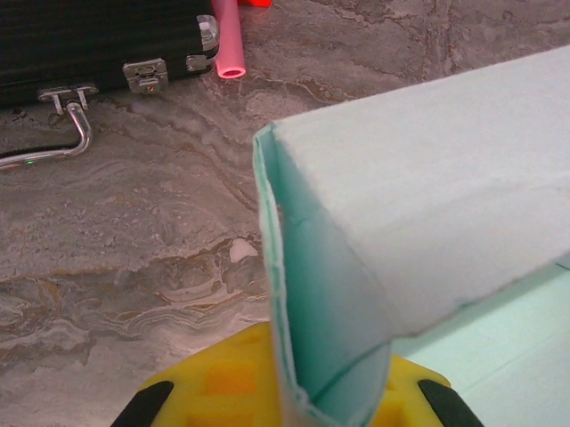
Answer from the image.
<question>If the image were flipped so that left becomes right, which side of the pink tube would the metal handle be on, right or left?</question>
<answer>Right</answer>
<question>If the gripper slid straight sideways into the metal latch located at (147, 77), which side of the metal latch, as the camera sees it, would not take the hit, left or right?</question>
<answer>Left</answer>
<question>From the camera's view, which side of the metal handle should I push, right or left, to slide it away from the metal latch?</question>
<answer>Right</answer>
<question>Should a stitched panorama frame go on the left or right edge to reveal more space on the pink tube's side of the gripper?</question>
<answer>Left</answer>
